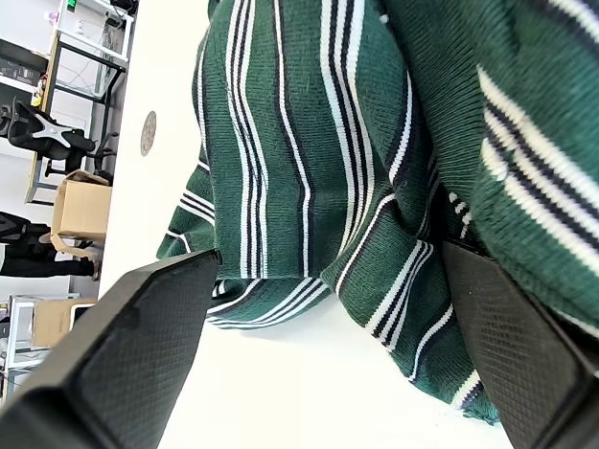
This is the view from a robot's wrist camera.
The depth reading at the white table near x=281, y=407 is 148 millimeters.
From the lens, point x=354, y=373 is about 123 millimeters away.
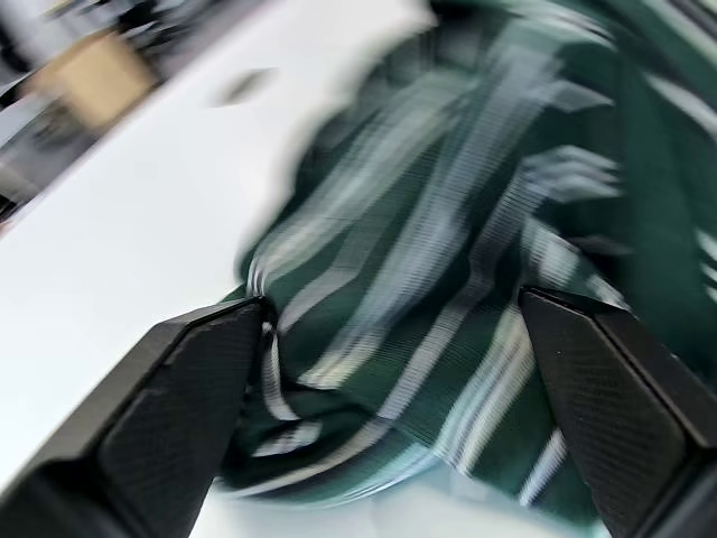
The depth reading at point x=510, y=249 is 93 millimeters.
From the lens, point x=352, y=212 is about 97 millimeters away.
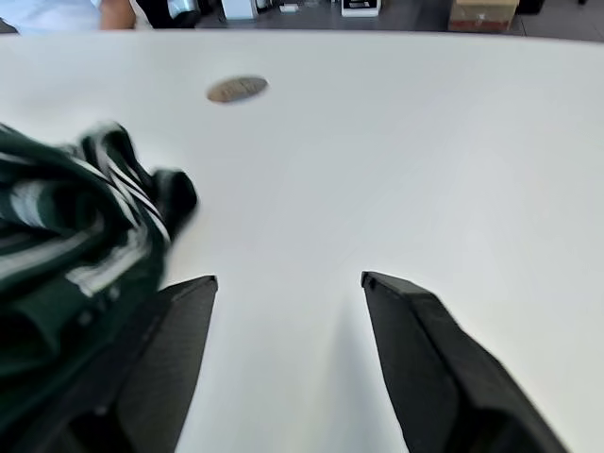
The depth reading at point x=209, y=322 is 93 millimeters.
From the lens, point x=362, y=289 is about 113 millimeters away.
